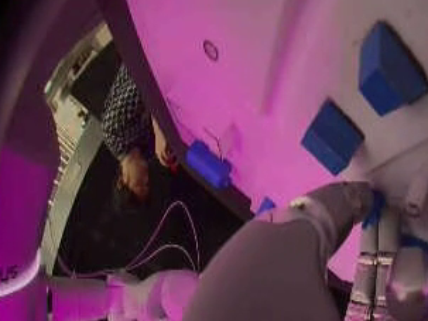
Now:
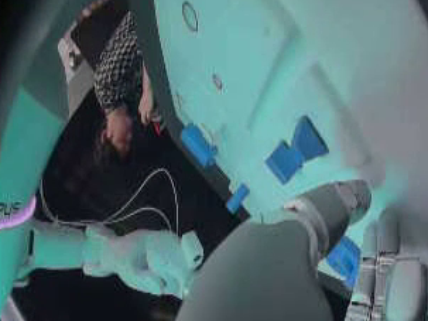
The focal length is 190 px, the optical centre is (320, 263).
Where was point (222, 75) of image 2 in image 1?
[216, 38]
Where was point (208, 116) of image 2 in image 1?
[210, 117]
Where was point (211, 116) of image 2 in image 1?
[214, 116]
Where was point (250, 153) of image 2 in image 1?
[272, 152]
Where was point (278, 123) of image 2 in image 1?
[317, 77]
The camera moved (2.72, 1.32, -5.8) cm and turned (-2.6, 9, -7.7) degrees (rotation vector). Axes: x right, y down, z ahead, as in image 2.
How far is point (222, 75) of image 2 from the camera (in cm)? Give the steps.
In image 1: (216, 38)
Lens distortion: too large to triangulate
Estimated depth ≈ 11.0 cm
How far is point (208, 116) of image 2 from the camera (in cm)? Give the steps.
In image 1: (210, 117)
Lens distortion: too large to triangulate
Estimated depth ≈ 16.6 cm
